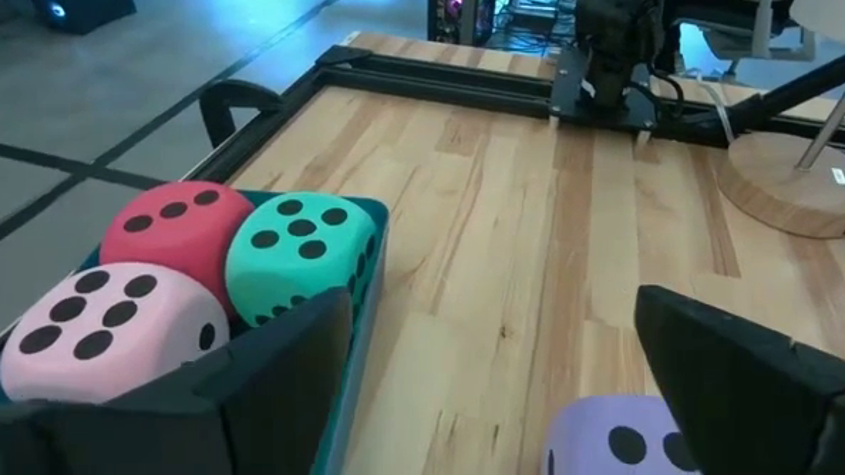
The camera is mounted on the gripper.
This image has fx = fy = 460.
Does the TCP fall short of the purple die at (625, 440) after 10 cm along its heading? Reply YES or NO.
NO.
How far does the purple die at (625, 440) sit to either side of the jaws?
Close to 66 mm to the right.
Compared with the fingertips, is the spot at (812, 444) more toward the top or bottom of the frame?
The spot at (812, 444) is nearer the bottom of the frame than the fingertips.
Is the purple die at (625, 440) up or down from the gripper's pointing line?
The gripper should go down.
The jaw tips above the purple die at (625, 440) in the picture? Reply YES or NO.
YES.
